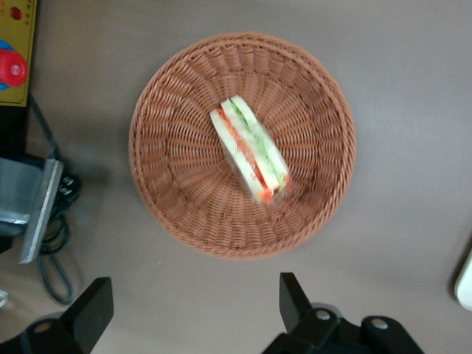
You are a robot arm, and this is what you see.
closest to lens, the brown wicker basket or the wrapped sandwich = wrapped sandwich
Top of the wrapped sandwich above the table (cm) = 12.9
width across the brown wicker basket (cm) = 29.0
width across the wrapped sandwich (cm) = 5.3
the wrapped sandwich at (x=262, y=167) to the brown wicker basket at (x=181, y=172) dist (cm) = 15.6
